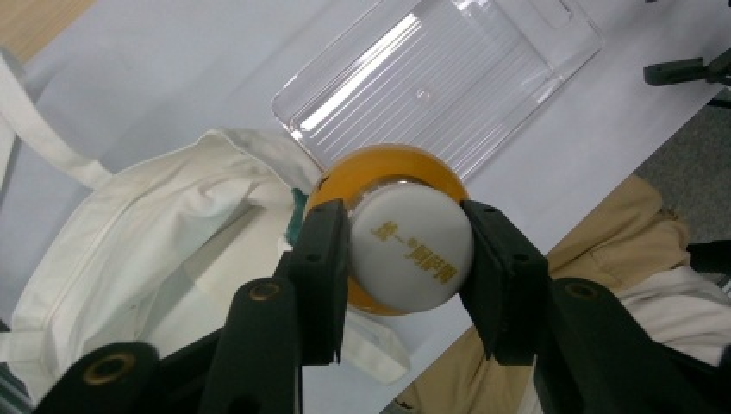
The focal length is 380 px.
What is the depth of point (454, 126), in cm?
38.8
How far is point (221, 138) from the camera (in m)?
0.276
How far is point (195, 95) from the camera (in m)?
0.371
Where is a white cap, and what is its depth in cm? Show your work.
Pixel: (409, 228)
Endpoints: (411, 183), (411, 311)
Span in the image = 311 - 183 = 128 px
Actual span ≈ 3.2 cm
Distance from the camera = focal length × actual span / span in the image = 380 × 3.2 / 128 = 9.5 cm
